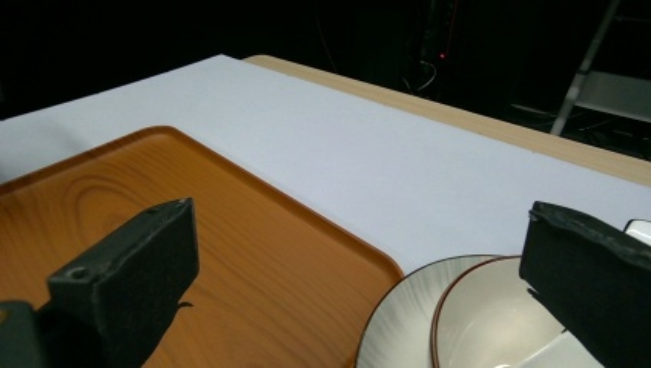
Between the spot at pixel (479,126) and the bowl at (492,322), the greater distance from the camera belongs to the spot at pixel (479,126).
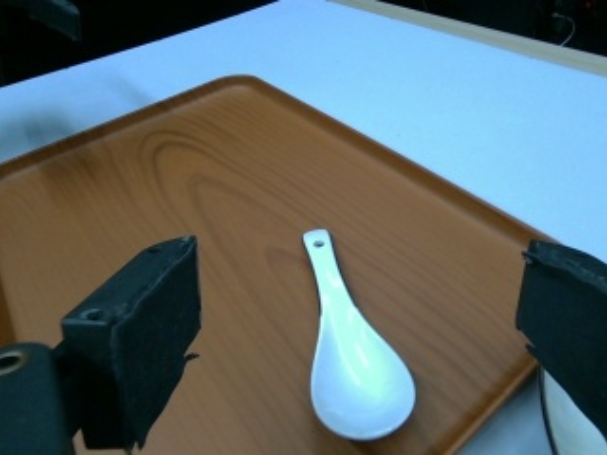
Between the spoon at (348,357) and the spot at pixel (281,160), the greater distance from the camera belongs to the spot at pixel (281,160).
